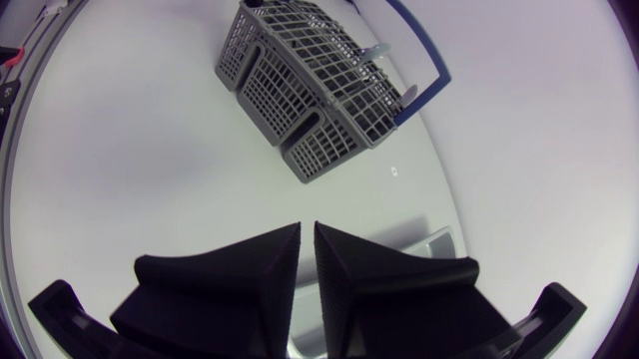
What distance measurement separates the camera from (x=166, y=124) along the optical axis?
0.722 ft

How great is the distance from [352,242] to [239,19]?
25.7 centimetres

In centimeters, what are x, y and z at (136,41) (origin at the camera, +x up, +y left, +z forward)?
(18.9, 25.9, 22.3)

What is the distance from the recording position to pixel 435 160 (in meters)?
0.56

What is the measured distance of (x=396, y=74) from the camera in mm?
658

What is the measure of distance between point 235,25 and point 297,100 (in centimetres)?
12.2

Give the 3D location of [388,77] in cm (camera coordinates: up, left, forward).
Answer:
(26.9, -23.2, 60.6)

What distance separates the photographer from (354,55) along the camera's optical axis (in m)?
0.26

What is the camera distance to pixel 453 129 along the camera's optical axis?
1.786 feet

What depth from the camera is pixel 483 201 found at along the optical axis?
47.9 cm

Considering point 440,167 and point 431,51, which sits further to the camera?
point 440,167

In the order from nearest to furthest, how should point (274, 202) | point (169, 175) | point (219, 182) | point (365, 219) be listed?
point (169, 175), point (219, 182), point (274, 202), point (365, 219)

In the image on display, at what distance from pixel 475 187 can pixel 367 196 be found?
1.276ft

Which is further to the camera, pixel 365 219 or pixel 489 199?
pixel 489 199

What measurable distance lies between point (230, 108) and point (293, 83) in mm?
106

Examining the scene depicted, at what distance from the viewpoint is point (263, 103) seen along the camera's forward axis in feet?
0.85

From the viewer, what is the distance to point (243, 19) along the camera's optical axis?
0.675 feet

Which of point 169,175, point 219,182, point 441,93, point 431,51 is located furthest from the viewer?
point 441,93

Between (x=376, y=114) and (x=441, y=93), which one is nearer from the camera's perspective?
(x=376, y=114)

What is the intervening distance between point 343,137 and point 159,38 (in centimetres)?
31.4

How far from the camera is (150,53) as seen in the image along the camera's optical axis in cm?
23.3

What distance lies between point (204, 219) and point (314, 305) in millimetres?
157

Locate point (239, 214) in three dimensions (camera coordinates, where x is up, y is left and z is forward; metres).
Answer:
(-0.050, 0.076, 0.232)
